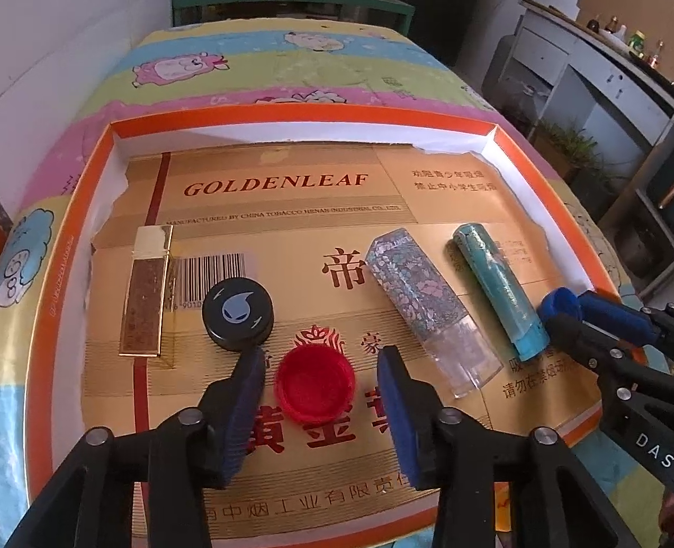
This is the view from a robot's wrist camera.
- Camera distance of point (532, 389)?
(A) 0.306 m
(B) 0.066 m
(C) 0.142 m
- (C) 0.142 m
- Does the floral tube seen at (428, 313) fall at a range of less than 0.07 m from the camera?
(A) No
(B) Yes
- (A) No
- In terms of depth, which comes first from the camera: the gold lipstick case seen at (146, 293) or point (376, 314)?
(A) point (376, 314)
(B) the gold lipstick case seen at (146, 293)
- (B) the gold lipstick case seen at (146, 293)
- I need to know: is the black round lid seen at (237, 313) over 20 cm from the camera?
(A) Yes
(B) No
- (B) No
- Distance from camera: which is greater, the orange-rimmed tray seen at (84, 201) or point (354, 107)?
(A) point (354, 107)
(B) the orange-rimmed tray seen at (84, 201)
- (A) point (354, 107)
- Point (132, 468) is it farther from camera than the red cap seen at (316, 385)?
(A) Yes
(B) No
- (B) No
